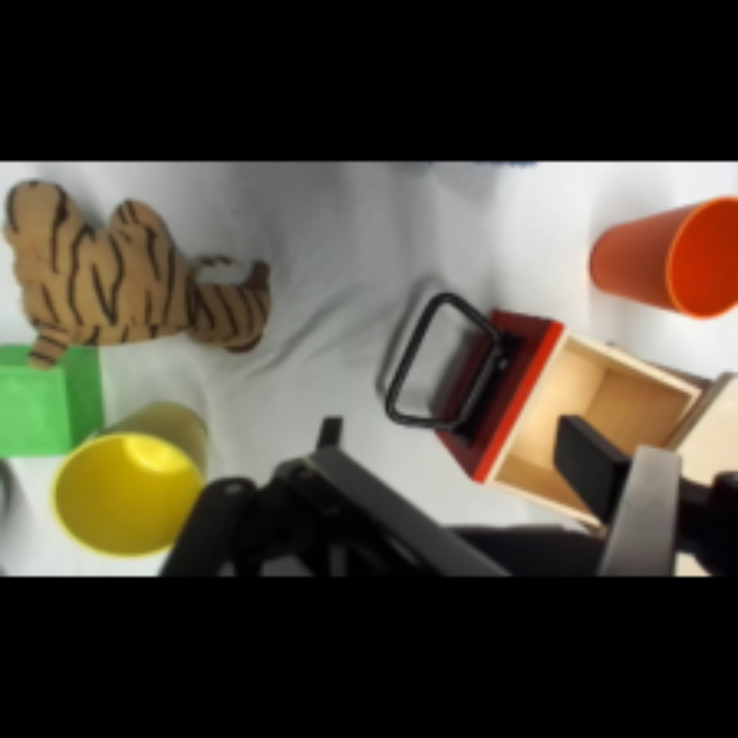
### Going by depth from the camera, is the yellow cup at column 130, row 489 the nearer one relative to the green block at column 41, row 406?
No

